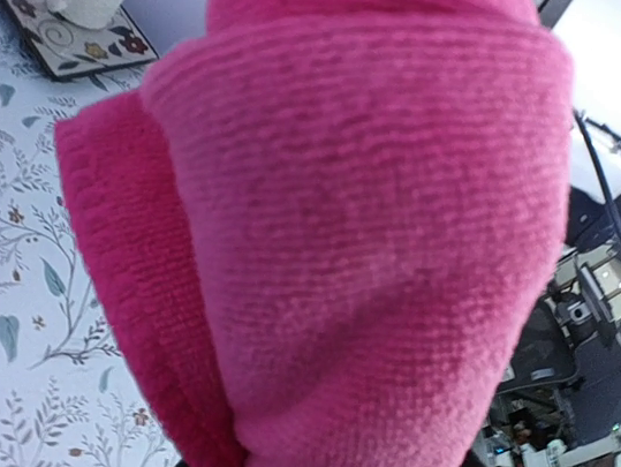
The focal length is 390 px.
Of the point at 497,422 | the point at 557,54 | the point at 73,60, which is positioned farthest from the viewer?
the point at 497,422

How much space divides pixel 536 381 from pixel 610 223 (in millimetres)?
1381

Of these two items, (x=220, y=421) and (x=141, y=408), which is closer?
(x=220, y=421)

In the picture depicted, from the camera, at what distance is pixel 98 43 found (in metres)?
0.409

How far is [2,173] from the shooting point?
0.827 ft

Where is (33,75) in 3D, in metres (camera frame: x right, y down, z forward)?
(-0.288, -0.157, 0.314)

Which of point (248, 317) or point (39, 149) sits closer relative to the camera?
point (248, 317)

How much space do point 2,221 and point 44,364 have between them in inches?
4.42

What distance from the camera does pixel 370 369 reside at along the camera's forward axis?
3.9 centimetres

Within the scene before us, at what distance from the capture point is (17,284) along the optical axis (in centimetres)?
23.0

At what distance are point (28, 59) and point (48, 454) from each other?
14.58 inches

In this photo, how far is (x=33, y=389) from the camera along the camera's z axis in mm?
204

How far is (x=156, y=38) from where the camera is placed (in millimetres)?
537

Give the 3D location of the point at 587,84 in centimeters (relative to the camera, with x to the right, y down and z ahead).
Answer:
(43.7, -23.2, 48.3)

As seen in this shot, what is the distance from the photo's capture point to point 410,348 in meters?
0.037

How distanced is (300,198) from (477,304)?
20 millimetres

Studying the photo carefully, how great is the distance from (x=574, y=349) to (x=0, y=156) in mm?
1923

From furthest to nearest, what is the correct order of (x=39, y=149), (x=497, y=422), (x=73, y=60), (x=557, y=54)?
(x=497, y=422) > (x=73, y=60) > (x=39, y=149) > (x=557, y=54)

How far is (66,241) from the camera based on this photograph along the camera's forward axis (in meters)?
0.282

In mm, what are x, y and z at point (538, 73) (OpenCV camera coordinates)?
(22, -15, 31)

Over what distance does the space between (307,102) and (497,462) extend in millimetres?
1024

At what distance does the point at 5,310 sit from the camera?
212mm

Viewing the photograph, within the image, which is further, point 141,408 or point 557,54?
point 141,408
